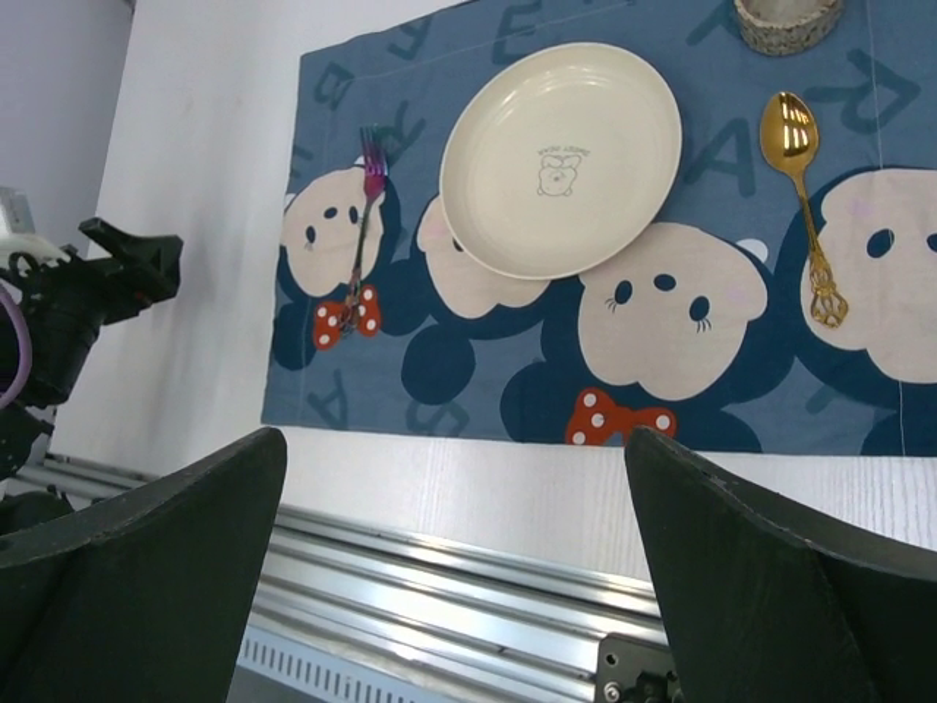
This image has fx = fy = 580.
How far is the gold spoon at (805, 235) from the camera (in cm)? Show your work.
Actual size ≈ 16.3 cm
Opposite edges: (781, 92), (821, 323)
Apparent size = √((821 − 781)² + (323 − 92)²) = 234 px
Distance = focal length × actual size / apparent size = 580 × 16.3 / 234 = 40.4 cm
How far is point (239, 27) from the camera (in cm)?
71.3
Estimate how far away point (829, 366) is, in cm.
37.0
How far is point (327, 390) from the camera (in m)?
0.558
